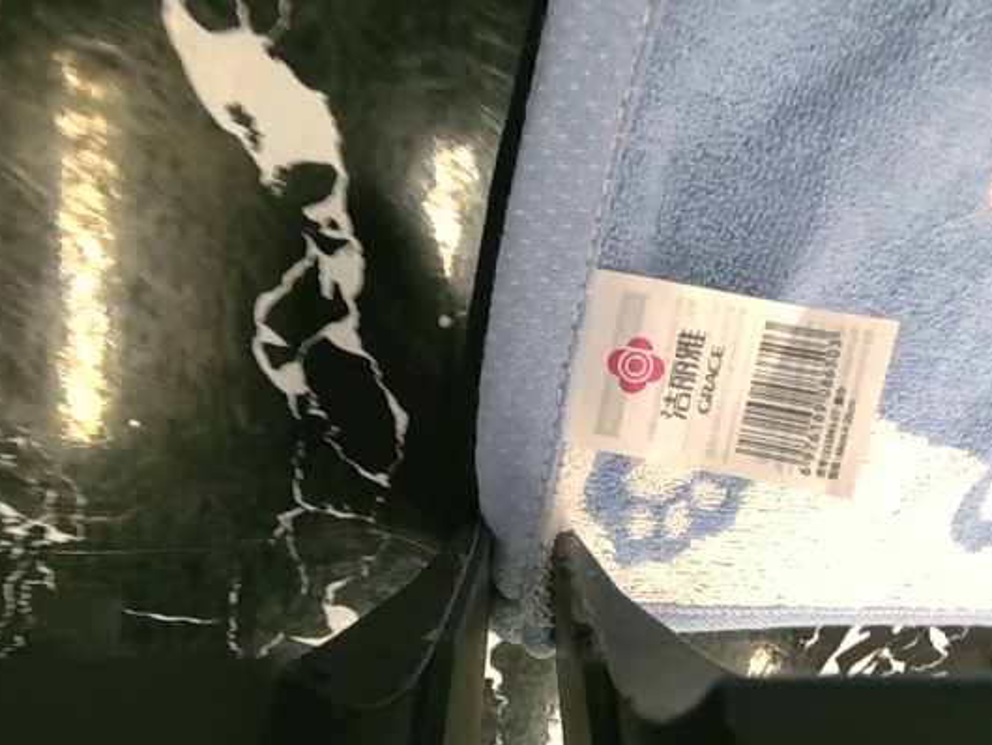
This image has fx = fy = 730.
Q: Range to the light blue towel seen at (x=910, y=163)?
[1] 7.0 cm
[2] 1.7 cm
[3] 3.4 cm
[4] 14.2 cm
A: 4
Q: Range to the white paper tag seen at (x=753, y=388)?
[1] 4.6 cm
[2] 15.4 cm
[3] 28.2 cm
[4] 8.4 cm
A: 2
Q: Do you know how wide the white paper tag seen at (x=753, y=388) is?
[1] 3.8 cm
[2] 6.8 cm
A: 1
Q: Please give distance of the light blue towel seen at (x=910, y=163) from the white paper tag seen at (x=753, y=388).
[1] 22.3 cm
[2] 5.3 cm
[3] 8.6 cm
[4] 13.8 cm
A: 2
